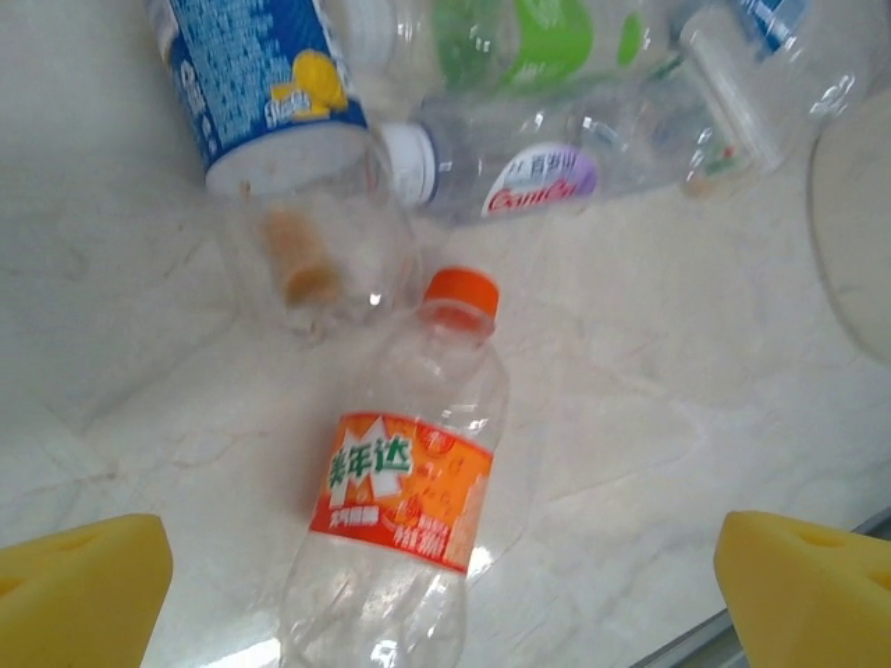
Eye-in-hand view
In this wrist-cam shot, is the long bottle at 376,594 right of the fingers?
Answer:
no
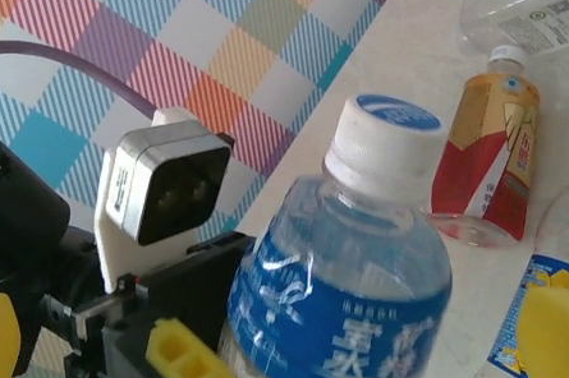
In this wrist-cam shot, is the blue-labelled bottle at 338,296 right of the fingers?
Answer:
yes
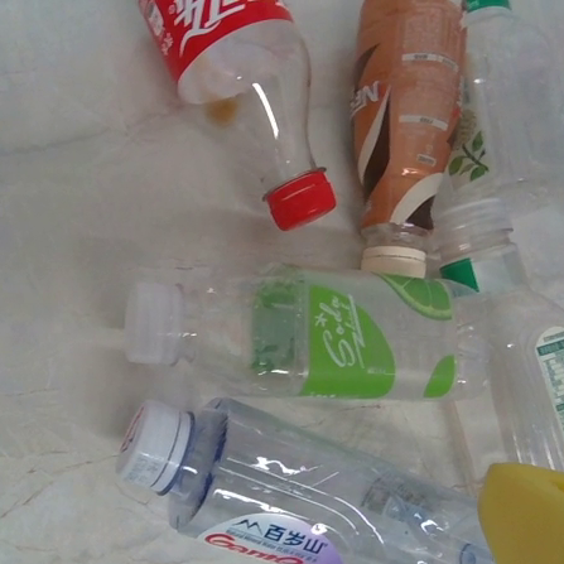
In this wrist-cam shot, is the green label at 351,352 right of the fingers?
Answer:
yes
